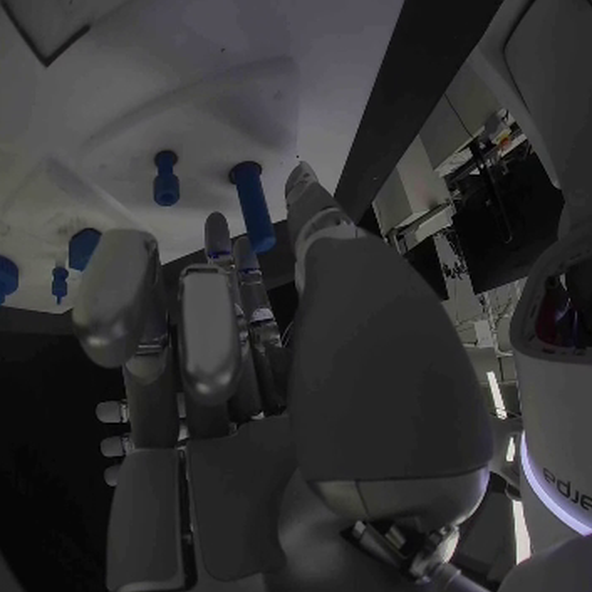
Q: How much distance separates the camera from the spot at pixel (232, 129)?
A: Roughly 10.0 cm
Q: Less than 3.3 cm from the camera: is that where the spot at pixel (163, 89) is? Yes or no?
A: No
Q: In terms of distance to the camera, which is greater: the spot at pixel (381, 103) or the spot at pixel (185, 118)?
A: The spot at pixel (381, 103)
